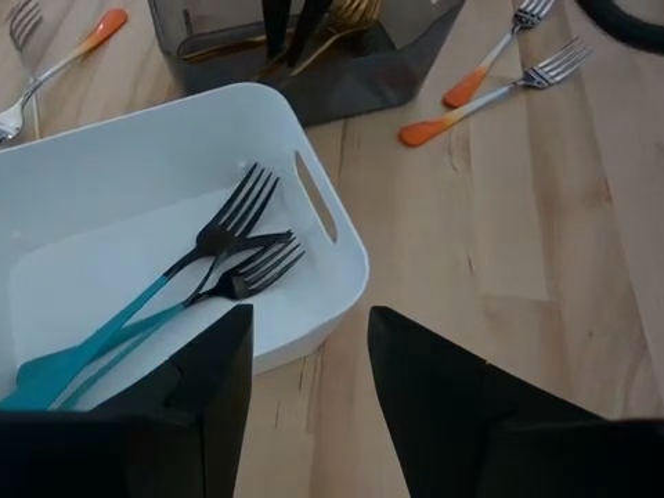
Measured sideways from the fingers, the position of the white tray located at <109, 132> is 3.9in to the left.
Projected onto the approach axis, the distance from the fingertips to the white tray located at <109, 132> comes to 5.7in.
